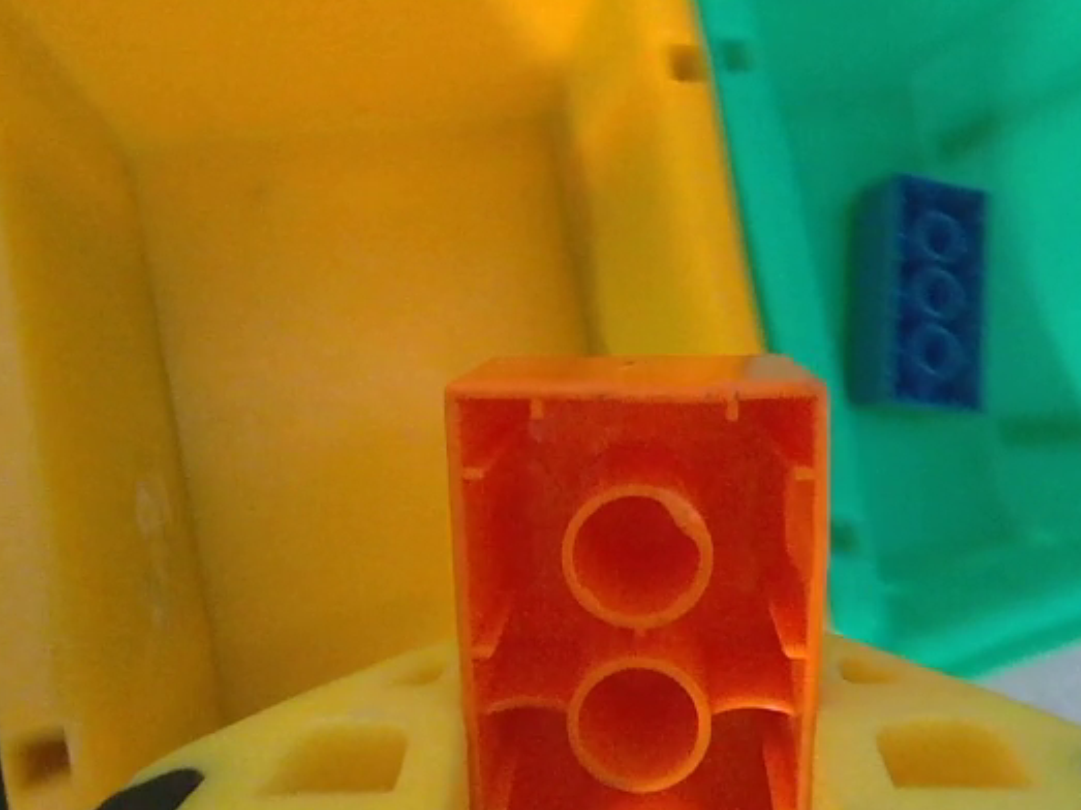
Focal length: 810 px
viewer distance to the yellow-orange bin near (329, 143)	7.7 in
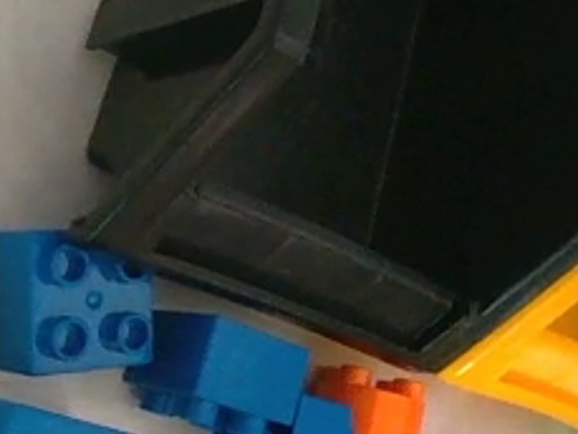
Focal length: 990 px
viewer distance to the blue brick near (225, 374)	9.1 in
